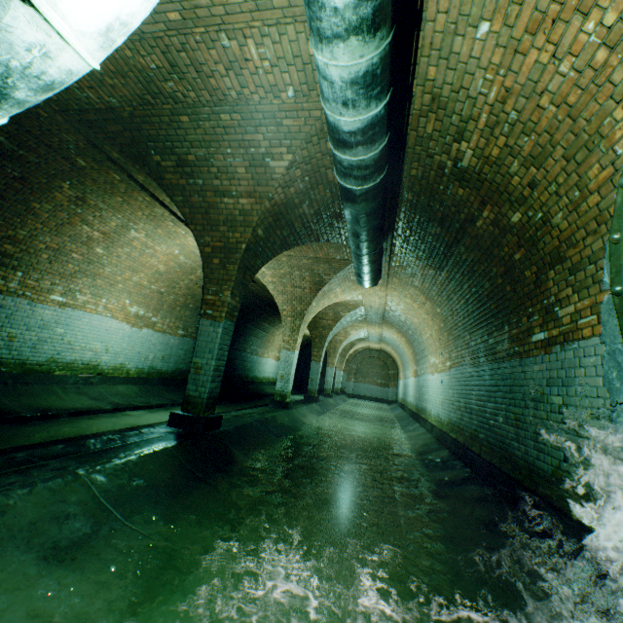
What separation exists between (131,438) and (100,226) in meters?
5.79

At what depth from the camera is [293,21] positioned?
296 cm

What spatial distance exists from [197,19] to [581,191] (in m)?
3.99

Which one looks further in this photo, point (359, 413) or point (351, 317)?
point (359, 413)

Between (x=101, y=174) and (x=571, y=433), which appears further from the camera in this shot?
(x=101, y=174)

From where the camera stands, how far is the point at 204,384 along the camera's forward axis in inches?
204

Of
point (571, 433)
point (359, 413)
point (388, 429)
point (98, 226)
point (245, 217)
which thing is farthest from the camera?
point (359, 413)

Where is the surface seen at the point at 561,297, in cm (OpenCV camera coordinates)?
(270, -15, 337)

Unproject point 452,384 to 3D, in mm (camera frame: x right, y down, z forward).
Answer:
(3597, 1879, 7965)

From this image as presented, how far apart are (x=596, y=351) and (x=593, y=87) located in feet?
7.07

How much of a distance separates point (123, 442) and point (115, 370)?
6.67 metres

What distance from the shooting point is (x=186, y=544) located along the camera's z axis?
2.55m

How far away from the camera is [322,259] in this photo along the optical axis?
875cm

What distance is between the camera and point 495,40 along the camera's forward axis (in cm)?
265

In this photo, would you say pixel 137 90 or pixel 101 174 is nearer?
pixel 137 90

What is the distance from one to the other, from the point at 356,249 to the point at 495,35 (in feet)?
10.7

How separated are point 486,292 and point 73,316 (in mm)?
9484

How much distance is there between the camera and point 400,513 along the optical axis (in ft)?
12.8

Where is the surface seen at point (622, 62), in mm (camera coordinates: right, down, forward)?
(2122, -1697, 2125)

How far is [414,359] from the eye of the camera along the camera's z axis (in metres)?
15.9

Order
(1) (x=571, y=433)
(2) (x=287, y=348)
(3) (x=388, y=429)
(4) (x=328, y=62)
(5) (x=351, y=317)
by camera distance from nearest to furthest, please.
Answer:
(4) (x=328, y=62)
(1) (x=571, y=433)
(2) (x=287, y=348)
(3) (x=388, y=429)
(5) (x=351, y=317)

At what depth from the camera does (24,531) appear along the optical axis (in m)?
2.10

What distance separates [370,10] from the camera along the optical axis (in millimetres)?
1979
